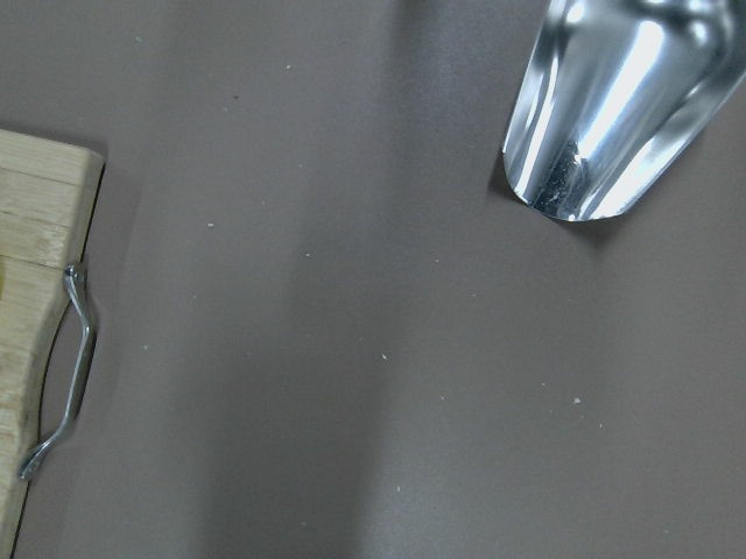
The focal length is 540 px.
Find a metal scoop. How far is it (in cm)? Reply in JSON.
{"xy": [607, 104], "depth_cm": 26.7}
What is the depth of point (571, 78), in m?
0.267
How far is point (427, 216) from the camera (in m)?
0.292
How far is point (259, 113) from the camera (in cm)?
29.8
